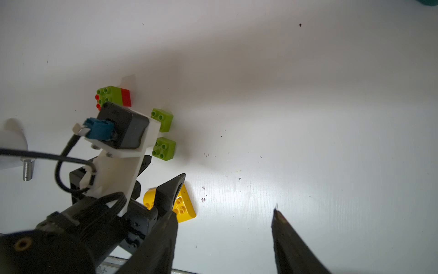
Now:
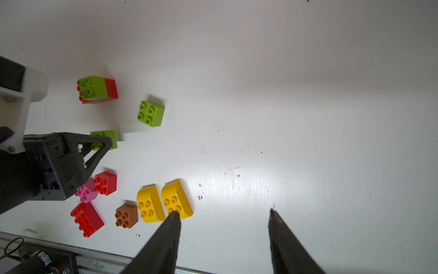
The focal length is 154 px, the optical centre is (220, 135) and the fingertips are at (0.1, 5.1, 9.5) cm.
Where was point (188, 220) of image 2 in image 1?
[191, 222]
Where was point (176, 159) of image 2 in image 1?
[182, 162]
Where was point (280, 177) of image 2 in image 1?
[279, 180]
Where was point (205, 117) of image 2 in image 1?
[210, 124]
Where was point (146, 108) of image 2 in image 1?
[157, 115]
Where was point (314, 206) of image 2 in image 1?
[311, 208]
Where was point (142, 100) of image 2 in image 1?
[154, 108]
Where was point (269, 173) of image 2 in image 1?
[268, 176]
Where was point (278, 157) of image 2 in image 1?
[276, 161]
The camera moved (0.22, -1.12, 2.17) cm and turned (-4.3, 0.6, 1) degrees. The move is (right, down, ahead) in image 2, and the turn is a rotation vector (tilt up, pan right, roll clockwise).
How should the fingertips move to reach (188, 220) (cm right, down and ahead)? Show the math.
Same point in image 1: (191, 222)
Lens distortion: small
With the camera's turn undone = (191, 222) rotated by (4.3, -0.6, -1) degrees = (192, 208)
Disparity in y = 208 - 220 = -12 px
Pixels from centre = 208 - 135 = 73 px
Depth = (focal length × move down - pixels from centre × move ahead) / disparity = (154 × (-1.12) - 73 × 2.17) / (-12) = (-172.48 - 158.41) / (-12) = -330.89 / (-12) = 27.6 cm
Right of the camera ≈ -5.9 cm
Down from the camera ≈ 14.4 cm
Offset = (right, down, depth) - fingertips = (-5.9, 14.4, 27.6) - (0.1, 5.1, 9.5) = (-6.0, 9.3, 18.1) cm
Between the fingers? no
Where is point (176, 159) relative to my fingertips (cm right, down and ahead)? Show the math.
Same point in image 1: (182, 162)
Lens distortion: small
With the camera's turn undone = (182, 162) rotated by (4.3, -0.6, -1) degrees = (181, 151)
Disparity in y = 151 - 159 = -8 px, too small to triangulate
Depth by eye ≈ 26.1 cm
Right of the camera ≈ -7.5 cm
Down from the camera ≈ 3.8 cm
Offset = (right, down, depth) - fingertips = (-7.5, 3.8, 26.1) - (0.1, 5.1, 9.5) = (-7.6, -1.3, 16.6) cm
Between the fingers? no
